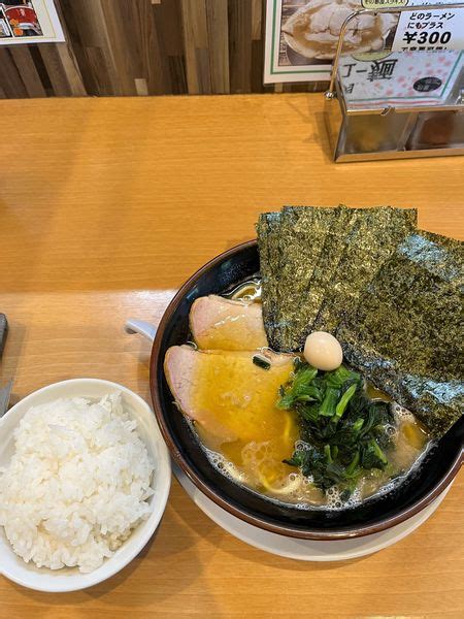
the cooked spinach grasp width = 0.076 m
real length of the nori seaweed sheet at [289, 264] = 0.102 m
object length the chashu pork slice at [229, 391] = 0.091 m
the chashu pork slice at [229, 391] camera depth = 0.477 m
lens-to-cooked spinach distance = 0.447 m
